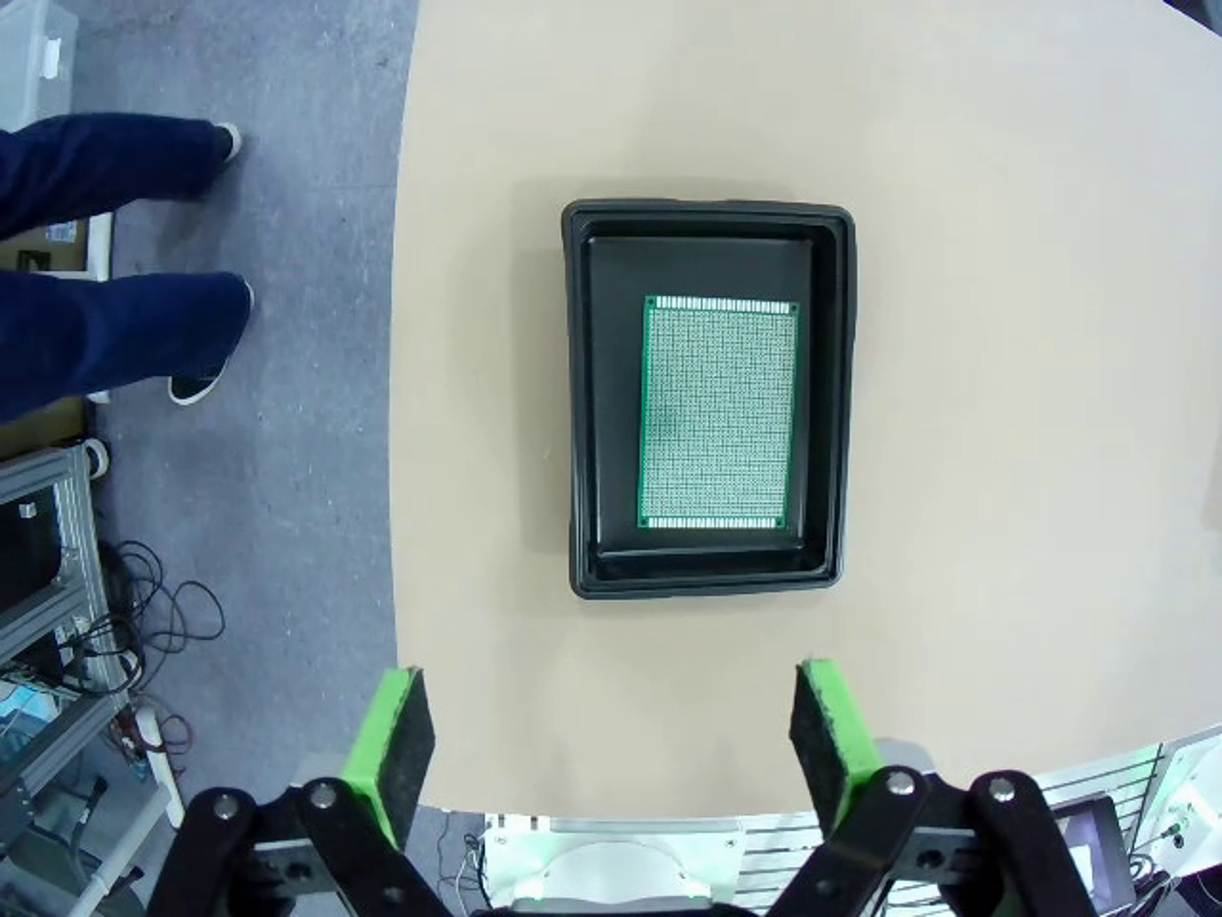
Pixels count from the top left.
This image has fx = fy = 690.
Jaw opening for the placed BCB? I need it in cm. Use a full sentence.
To fit around the placed BCB, the fingers should spread 7.9 centimeters.

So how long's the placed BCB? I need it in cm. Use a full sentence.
The estimated length of the placed BCB is 11.9 centimeters.

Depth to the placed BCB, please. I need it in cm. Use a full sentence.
Relative to the camera, the placed BCB sits at a depth of 34.8 centimeters.

